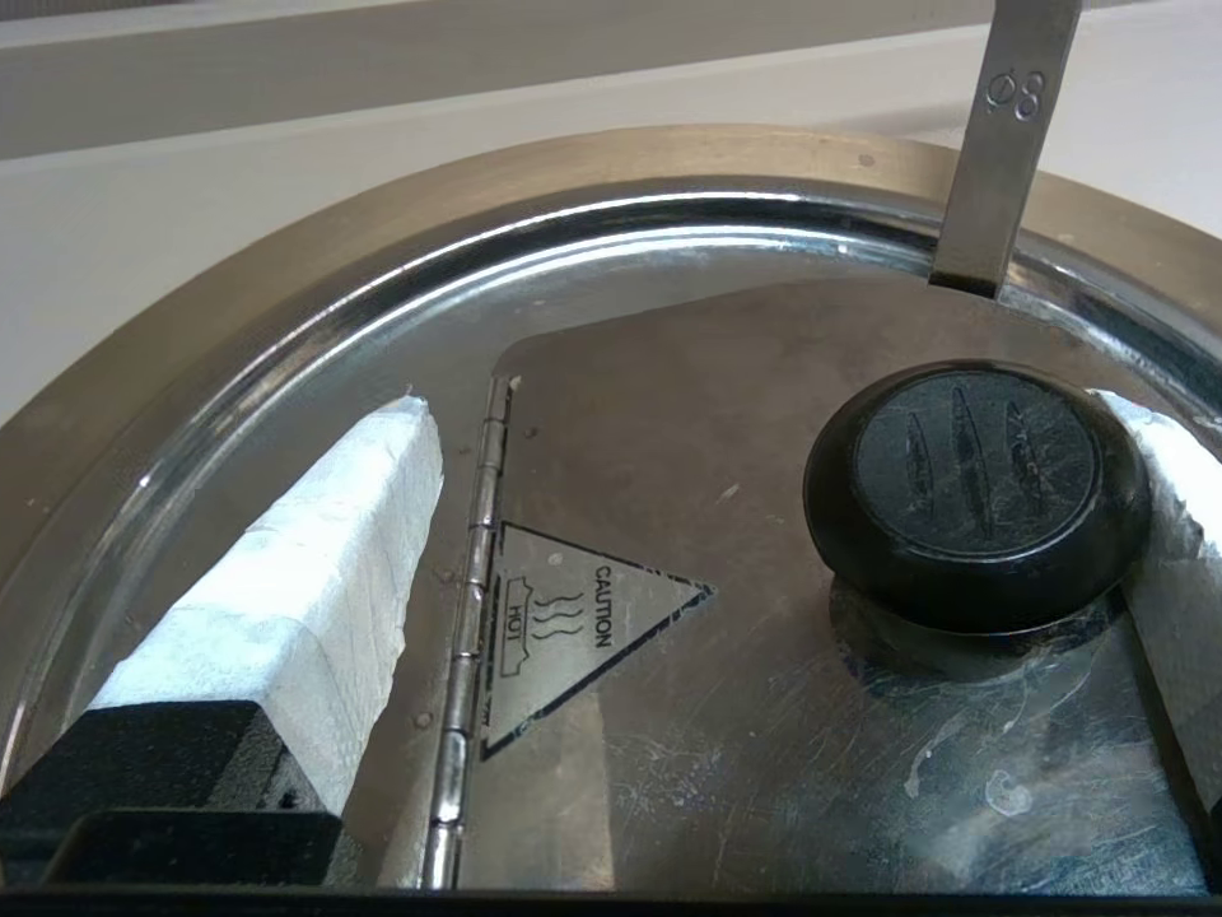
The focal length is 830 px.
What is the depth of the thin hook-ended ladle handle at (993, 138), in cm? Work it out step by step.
Physical span ≈ 1.5 cm
Endpoints: (965, 132), (1040, 150)
Span in the image = √((1040 - 965)² + (150 - 132)²) = 77 px
Distance from the camera = focal length · physical span / span in the image = 830 · 1.5 / 77 = 16.2 cm
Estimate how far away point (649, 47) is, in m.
0.270
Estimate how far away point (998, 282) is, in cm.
18.1
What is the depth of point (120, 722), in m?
0.075
